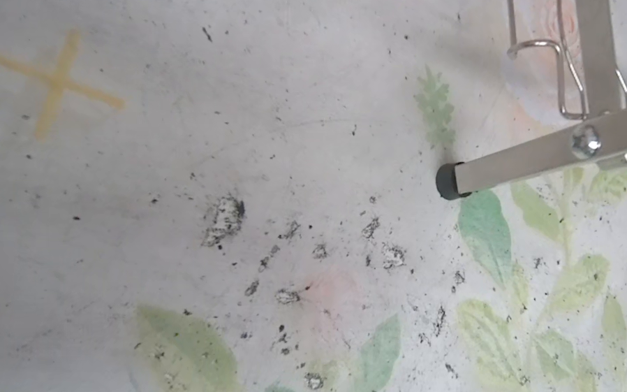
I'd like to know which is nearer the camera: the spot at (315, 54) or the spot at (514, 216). spot at (315, 54)
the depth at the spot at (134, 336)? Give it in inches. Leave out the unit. 6.3
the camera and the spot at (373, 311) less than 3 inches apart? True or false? False
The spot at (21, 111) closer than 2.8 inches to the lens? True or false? False
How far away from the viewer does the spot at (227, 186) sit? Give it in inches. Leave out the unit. 6.9
